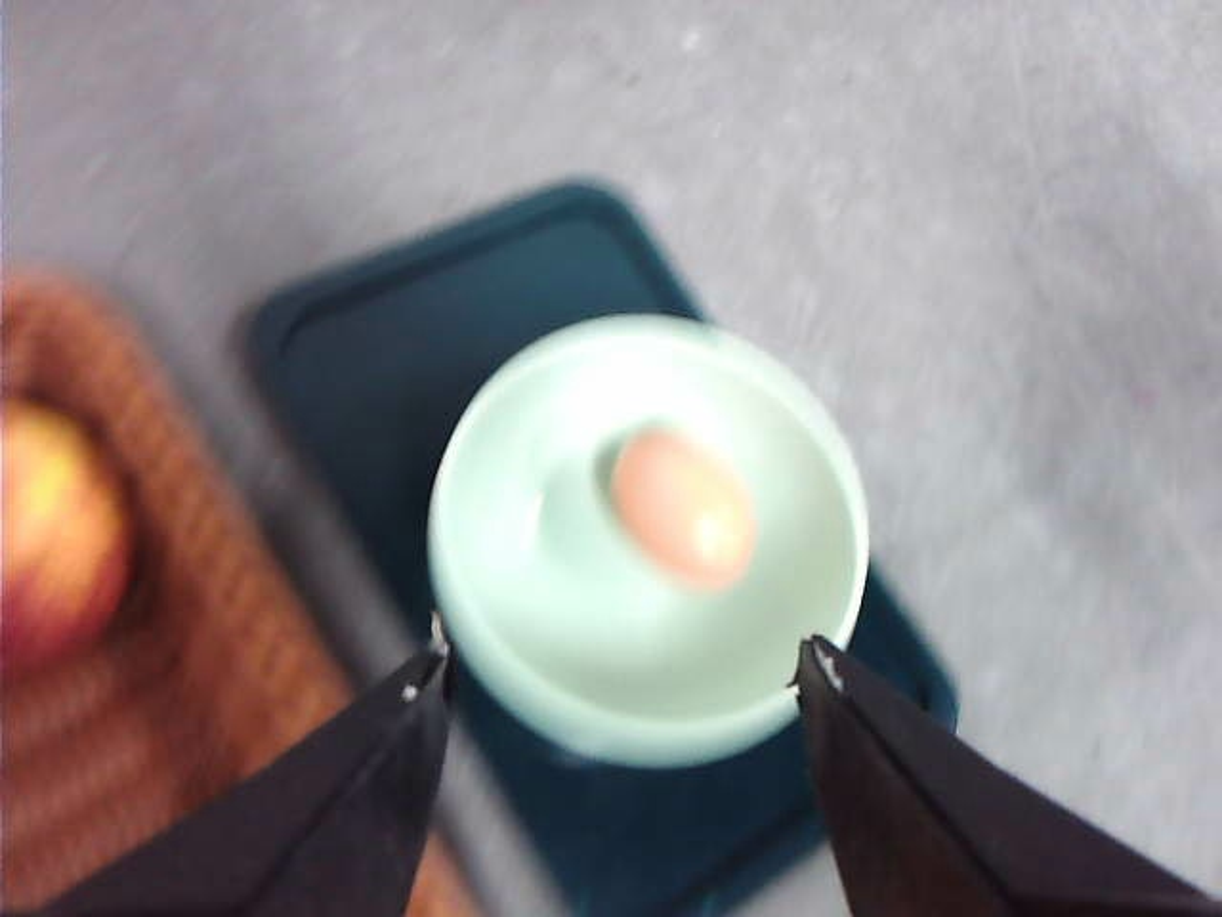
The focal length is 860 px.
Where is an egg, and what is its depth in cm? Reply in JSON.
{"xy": [680, 505], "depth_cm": 32.2}
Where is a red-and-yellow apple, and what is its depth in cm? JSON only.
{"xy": [65, 533], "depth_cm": 22.5}
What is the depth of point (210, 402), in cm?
31.0
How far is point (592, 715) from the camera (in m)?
0.252
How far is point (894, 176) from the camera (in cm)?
41.4
